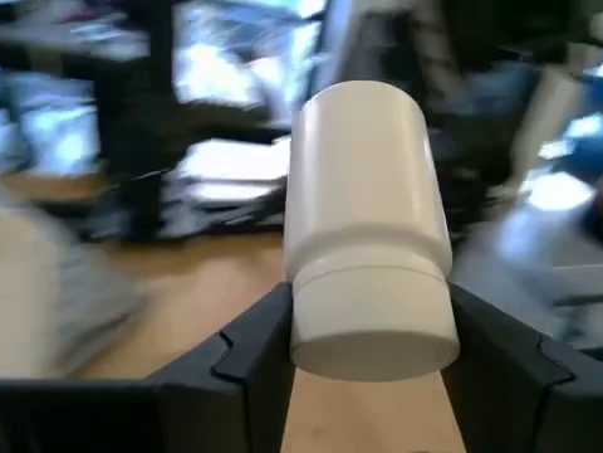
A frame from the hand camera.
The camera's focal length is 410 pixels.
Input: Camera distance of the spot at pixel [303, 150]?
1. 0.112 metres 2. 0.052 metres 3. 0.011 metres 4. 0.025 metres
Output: 1. 0.112 metres
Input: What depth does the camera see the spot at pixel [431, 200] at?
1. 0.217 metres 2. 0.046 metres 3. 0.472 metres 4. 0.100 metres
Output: 4. 0.100 metres
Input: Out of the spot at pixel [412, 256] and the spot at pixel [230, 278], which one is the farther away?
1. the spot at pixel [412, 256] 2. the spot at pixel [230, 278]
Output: 2. the spot at pixel [230, 278]
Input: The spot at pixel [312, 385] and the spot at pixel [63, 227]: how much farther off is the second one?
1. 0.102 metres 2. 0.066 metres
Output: 1. 0.102 metres
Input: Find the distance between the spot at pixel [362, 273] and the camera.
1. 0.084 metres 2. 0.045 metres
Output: 1. 0.084 metres
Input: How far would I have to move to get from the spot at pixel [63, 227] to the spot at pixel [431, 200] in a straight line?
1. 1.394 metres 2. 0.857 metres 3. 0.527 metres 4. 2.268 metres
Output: 3. 0.527 metres
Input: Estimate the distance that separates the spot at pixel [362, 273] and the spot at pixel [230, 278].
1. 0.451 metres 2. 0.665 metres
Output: 1. 0.451 metres
